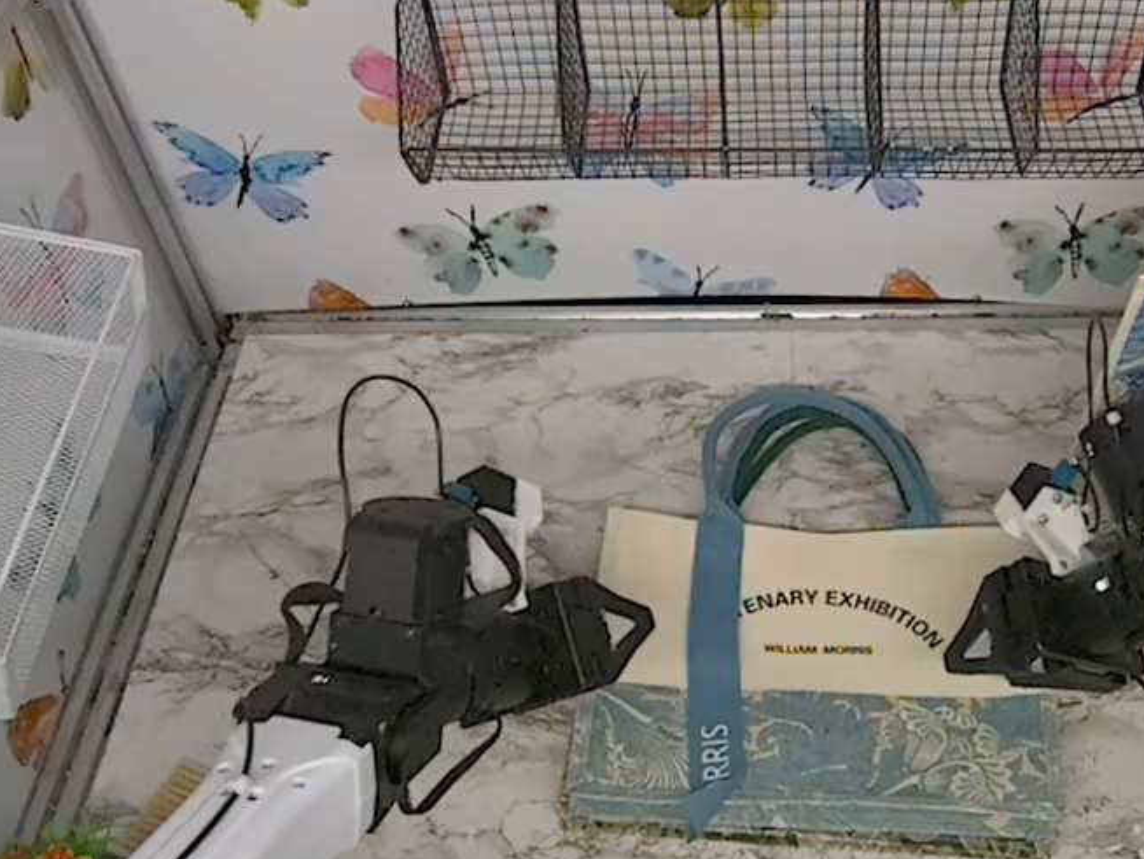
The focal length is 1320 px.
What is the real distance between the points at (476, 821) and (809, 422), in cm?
43.4
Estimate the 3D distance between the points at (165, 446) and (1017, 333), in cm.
79.2
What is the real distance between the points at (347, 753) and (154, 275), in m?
0.757
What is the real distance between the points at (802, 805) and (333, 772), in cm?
40.7
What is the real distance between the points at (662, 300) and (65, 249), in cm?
59.1
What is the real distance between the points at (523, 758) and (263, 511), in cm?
33.1
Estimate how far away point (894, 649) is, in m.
0.995
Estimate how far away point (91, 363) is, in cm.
72.2
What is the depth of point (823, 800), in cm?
90.6
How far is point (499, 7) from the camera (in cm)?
97.7
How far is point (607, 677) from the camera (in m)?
0.776
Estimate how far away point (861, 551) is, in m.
1.040
